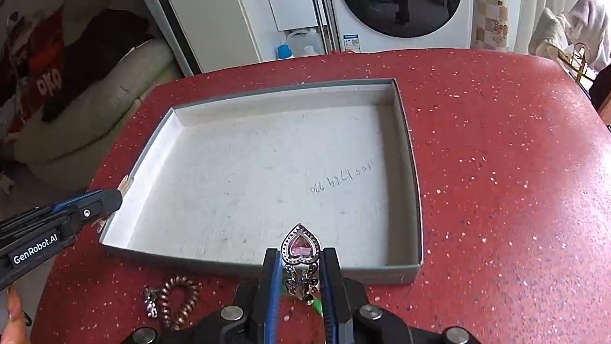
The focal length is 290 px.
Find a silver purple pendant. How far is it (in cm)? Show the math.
Location: (299, 249)
Edges: (297, 297), (302, 224)
Apparent size = √((302 - 297)² + (297 - 224)²) = 73 px
True size ≈ 3.4 cm
Depth = focal length × true size / apparent size = 290 × 3.4 / 73 = 13.5 cm
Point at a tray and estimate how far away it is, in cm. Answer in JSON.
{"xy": [229, 171], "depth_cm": 29.9}
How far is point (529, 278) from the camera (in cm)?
16.2
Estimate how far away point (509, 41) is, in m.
0.938
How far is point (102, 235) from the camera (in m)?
0.241
